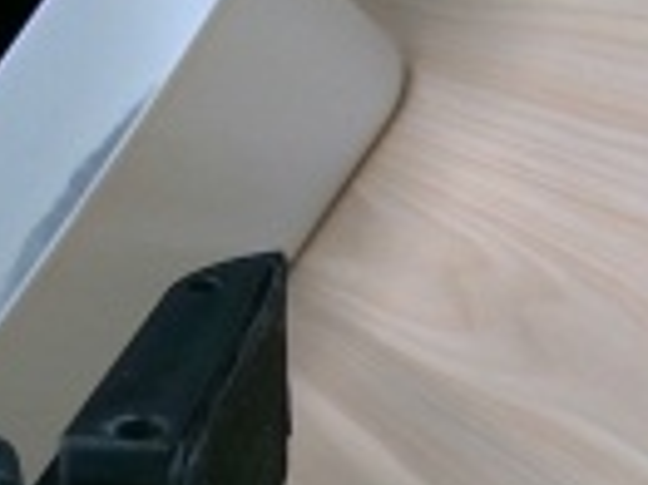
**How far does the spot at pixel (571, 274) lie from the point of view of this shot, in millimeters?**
The spot at pixel (571, 274) appears at a camera distance of 328 millimeters.

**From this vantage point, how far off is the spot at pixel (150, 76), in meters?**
Relative to the camera, the spot at pixel (150, 76) sits at a depth of 0.585 meters.

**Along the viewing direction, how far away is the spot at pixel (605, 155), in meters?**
In camera coordinates, the spot at pixel (605, 155) has a depth of 0.342 meters.

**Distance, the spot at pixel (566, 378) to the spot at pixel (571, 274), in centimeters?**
Measured point to point, the spot at pixel (566, 378) and the spot at pixel (571, 274) are 3.6 centimeters apart.

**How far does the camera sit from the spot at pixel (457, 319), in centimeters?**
From where the picture was taken, the spot at pixel (457, 319) is about 35.9 centimeters away.

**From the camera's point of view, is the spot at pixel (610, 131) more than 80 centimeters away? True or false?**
False

